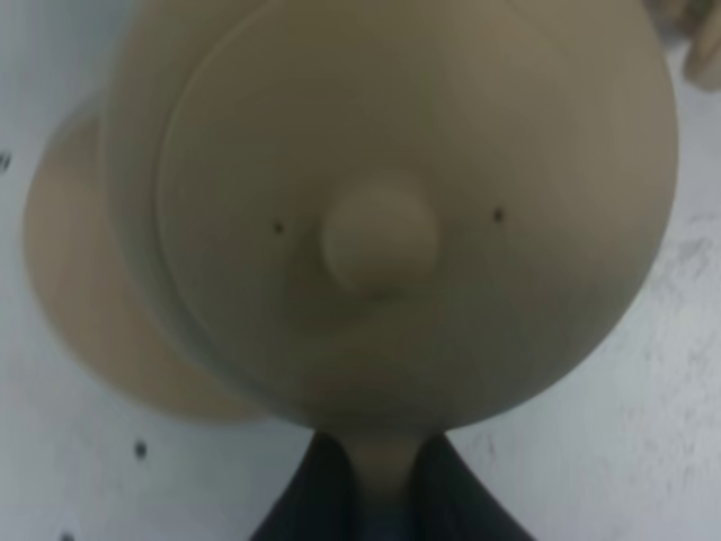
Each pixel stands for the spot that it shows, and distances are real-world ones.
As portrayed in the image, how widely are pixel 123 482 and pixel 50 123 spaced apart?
12.9 centimetres

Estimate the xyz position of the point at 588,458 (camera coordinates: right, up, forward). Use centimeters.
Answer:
(7.1, -5.9, 21.5)

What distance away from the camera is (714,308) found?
0.196 metres

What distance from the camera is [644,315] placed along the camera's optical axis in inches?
7.93

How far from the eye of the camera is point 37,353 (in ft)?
0.810

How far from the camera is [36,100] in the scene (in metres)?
0.221

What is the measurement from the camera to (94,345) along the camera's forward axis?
0.241 metres

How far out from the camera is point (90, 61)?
21.5 cm

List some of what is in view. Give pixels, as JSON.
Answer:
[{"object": "brown teapot", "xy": [383, 204]}]

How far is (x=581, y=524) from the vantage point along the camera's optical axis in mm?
220

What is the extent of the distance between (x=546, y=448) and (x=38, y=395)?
0.587 ft

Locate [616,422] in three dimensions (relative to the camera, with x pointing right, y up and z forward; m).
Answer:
(0.078, -0.047, 0.210)

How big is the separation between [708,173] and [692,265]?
0.026 m

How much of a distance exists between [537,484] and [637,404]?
40 millimetres

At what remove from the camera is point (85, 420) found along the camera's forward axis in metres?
0.250
